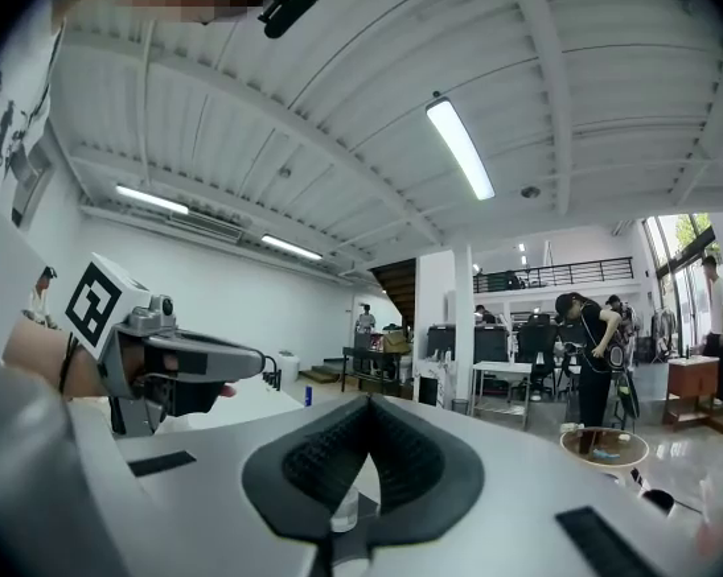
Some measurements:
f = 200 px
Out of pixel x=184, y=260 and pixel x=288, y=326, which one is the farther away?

pixel x=288, y=326

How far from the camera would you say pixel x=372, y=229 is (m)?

~3.65 m

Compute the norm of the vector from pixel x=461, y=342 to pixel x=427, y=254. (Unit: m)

~1.81 m

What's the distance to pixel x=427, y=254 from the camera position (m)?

~3.80 m

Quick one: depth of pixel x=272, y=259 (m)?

~4.54 m

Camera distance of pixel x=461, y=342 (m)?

~2.84 m

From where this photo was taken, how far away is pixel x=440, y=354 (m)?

~2.97 m

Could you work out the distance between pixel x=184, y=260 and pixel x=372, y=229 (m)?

~3.89 m

